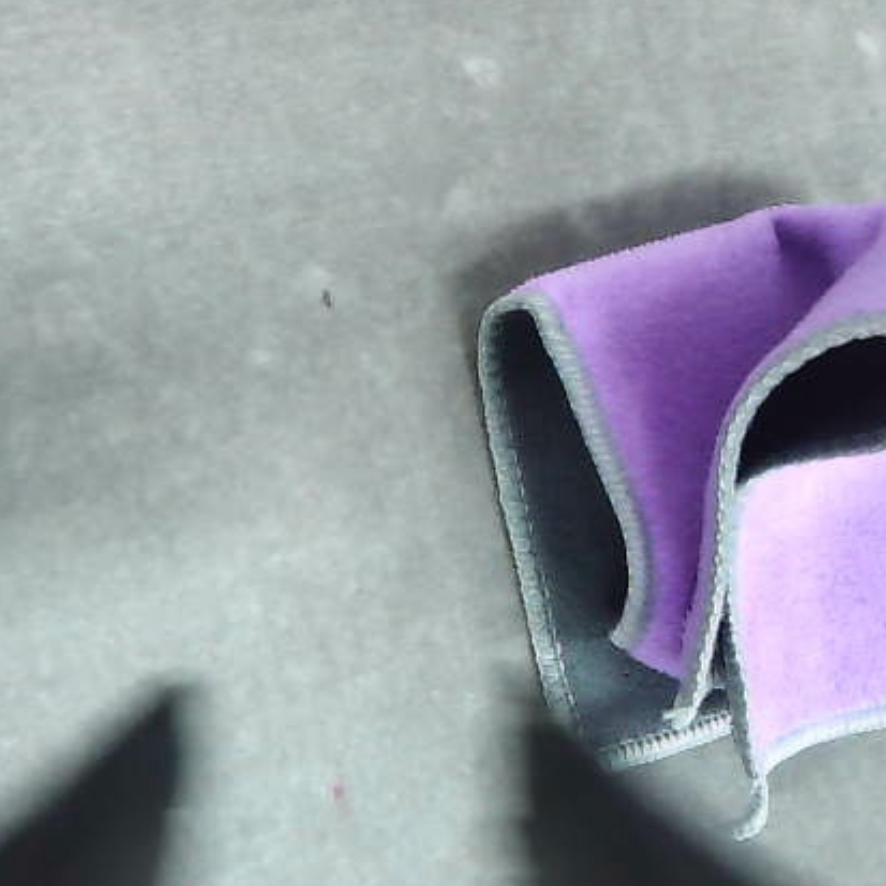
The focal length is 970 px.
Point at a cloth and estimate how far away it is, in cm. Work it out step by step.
Location: (756, 608)
Edges: (723, 223), (819, 740)
Span in pixels = √((819 − 723)² + (740 − 223)²) = 526 px
Actual span ≈ 13.8 cm
Distance from the camera = focal length × actual span / span in pixels = 970 × 13.8 / 526 = 25.4 cm
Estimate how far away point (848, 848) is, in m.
0.276
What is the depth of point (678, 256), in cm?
23.1
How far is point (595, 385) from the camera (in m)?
0.214
